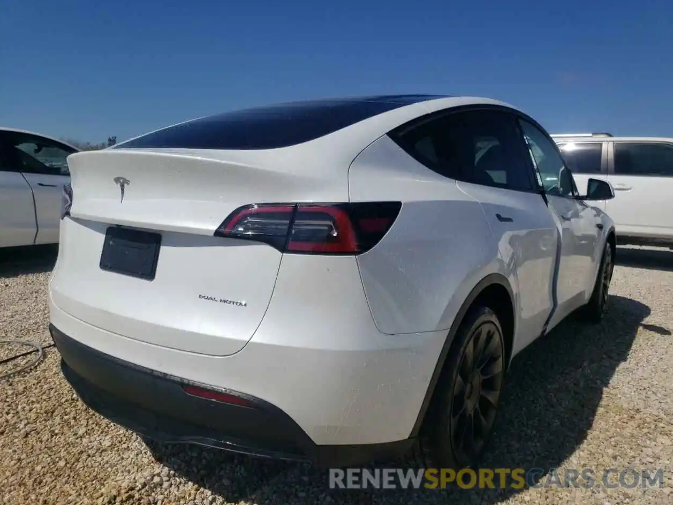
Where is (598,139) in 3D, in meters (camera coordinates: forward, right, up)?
(8.08, 4.07, 1.75)

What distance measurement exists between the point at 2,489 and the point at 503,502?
2008mm

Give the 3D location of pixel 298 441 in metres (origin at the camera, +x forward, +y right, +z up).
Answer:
(1.64, -0.12, -0.59)

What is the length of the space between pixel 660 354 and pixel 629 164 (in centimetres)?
501

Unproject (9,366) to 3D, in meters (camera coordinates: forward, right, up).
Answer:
(3.22, -2.01, -0.70)

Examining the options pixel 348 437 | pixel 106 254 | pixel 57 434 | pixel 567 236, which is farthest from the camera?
pixel 567 236

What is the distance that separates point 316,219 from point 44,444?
5.91 feet

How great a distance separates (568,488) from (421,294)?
1.19 m

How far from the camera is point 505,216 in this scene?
7.82 feet

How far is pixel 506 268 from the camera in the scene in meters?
2.32

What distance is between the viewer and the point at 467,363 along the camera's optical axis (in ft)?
6.92

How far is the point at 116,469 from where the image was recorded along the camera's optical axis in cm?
225

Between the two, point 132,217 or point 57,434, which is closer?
point 132,217

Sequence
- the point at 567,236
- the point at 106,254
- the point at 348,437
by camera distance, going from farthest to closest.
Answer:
1. the point at 567,236
2. the point at 106,254
3. the point at 348,437

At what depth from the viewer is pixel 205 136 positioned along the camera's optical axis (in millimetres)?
2107

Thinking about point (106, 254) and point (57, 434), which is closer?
point (106, 254)

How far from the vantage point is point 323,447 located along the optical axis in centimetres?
165

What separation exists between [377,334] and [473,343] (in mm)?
684

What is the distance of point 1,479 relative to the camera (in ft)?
7.07

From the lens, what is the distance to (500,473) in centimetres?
230

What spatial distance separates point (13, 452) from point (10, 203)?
13.5 ft

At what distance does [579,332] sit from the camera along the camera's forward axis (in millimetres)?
4278
